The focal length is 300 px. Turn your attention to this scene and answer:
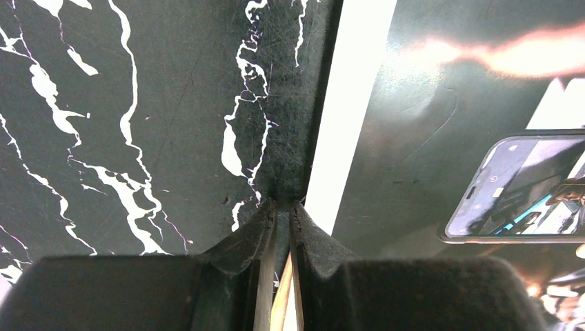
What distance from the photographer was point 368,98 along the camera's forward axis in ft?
0.37

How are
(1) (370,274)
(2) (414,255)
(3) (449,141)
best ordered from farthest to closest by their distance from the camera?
(2) (414,255), (3) (449,141), (1) (370,274)

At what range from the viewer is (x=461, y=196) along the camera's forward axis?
0.14 metres

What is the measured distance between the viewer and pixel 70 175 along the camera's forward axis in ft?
0.45

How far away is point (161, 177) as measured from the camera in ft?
0.46

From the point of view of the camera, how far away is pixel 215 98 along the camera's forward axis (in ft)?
0.38

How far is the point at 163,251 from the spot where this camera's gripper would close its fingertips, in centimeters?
7.8

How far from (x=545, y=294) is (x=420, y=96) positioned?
0.18 m

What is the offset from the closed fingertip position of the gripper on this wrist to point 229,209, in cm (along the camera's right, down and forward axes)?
(-2.7, 0.3, 0.2)

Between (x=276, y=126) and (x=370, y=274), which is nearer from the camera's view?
(x=370, y=274)

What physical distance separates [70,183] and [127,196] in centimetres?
2.6

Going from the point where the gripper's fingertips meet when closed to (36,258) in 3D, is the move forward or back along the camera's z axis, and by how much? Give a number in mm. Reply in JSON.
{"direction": "forward", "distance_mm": 25}

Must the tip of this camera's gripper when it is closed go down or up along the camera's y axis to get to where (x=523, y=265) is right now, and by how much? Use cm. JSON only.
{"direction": "down", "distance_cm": 3.9}

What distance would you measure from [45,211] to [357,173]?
0.519 ft

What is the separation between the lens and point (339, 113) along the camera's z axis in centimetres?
11.6

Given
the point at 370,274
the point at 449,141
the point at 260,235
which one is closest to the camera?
the point at 370,274

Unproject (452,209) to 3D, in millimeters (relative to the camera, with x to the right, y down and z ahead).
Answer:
(81, 20, 145)

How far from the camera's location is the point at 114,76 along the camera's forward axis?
11.0 centimetres

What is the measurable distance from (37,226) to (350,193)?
0.17m

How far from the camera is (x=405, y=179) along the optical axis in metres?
0.13

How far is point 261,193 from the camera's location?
14.5cm

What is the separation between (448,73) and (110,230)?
176 millimetres

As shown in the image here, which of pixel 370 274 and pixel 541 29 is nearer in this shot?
pixel 370 274

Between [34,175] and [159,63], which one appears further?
[34,175]

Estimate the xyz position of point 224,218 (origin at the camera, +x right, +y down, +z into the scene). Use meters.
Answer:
(-0.033, 0.026, 0.155)

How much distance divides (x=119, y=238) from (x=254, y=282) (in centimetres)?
13.1

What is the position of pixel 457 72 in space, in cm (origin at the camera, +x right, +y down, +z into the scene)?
(6.0, -3.4, 10.5)
